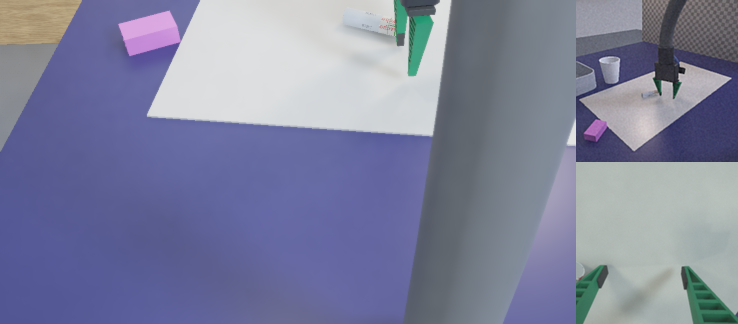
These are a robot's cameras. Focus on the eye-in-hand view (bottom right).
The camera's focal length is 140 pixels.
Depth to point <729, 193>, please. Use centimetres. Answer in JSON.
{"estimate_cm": 8.1}
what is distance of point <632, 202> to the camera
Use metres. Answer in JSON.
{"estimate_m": 0.079}
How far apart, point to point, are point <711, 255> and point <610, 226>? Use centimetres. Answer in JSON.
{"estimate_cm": 7.3}
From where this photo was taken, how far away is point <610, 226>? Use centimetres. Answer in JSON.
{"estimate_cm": 8.5}
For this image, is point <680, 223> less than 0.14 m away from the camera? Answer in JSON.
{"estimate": true}
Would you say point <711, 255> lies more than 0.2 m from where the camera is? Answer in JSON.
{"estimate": false}
